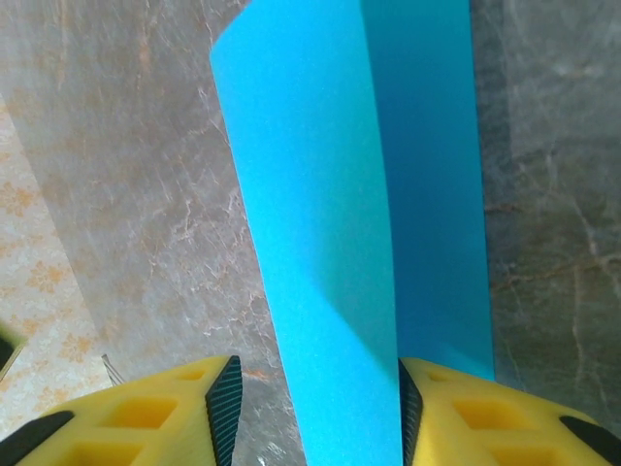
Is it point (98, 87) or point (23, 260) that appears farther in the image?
point (23, 260)

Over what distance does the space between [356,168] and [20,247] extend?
73.9 centimetres

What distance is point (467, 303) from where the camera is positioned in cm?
9.0

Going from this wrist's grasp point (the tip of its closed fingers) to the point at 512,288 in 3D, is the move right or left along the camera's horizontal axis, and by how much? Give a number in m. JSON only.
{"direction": "right", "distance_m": 0.043}

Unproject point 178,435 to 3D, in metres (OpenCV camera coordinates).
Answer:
(-0.021, 0.032, 0.059)

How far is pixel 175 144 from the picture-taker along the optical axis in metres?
0.18

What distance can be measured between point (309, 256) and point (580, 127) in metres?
0.08

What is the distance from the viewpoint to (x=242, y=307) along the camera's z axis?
0.19 m

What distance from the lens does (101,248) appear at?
1.286 feet

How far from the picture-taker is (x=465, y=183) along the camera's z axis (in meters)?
0.08

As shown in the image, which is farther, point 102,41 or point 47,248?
point 47,248

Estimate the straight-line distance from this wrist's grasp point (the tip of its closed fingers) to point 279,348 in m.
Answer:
0.08

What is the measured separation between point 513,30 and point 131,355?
0.52 metres

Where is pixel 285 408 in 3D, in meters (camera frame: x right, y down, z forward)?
(-0.014, 0.090, 0.191)

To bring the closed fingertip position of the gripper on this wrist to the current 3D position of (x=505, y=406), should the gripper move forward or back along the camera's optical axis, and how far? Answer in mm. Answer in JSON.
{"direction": "back", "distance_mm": 25}

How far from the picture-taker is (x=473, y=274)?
8.7 cm

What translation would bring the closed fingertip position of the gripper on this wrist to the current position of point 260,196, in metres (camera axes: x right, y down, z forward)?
(-0.020, -0.047, 0.045)

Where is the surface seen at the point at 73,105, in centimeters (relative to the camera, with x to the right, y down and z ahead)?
(-18.9, -9.7, 29.4)

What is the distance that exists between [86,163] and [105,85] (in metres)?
0.12

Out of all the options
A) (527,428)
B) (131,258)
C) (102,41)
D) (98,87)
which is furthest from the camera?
(131,258)

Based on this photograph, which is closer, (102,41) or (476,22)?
(476,22)

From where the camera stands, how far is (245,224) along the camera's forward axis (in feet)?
0.52

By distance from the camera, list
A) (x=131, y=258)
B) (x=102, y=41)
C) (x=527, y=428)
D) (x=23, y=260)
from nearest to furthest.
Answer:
(x=527, y=428) → (x=102, y=41) → (x=131, y=258) → (x=23, y=260)

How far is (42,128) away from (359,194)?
1.495 ft

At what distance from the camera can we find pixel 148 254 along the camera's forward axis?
275mm

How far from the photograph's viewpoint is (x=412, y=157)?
8.3 centimetres
